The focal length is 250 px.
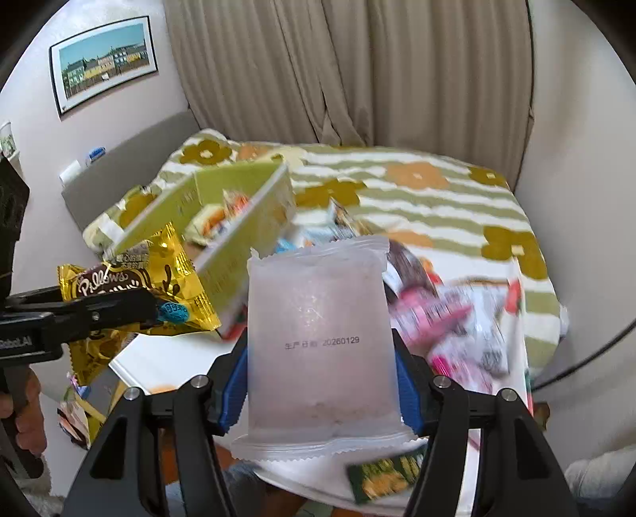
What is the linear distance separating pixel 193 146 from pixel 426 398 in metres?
1.515

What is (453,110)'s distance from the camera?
970mm

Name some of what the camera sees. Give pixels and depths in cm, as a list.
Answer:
- box (239, 223): 28.7 cm
- flowered striped cloth (417, 187): 85.5 cm
- frosted white packet (318, 342): 9.7 cm

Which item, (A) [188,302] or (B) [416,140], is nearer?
(A) [188,302]

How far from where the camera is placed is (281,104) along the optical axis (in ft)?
4.034

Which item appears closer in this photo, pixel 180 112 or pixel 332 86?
pixel 332 86

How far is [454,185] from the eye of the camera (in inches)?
33.25

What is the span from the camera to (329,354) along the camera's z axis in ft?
0.309

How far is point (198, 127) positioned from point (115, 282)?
1.759 metres

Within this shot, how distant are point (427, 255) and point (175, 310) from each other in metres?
0.377

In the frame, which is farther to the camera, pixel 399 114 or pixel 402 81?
pixel 399 114

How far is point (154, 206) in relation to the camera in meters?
0.391

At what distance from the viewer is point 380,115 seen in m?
1.148

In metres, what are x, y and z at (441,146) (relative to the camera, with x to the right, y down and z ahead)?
(0.701, -0.714, 1.133)

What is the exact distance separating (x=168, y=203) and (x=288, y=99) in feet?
3.902

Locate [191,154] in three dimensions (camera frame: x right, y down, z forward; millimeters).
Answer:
(-700, -647, 1105)

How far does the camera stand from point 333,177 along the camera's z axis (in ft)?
3.162

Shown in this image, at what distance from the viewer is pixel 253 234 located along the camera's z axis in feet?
1.054
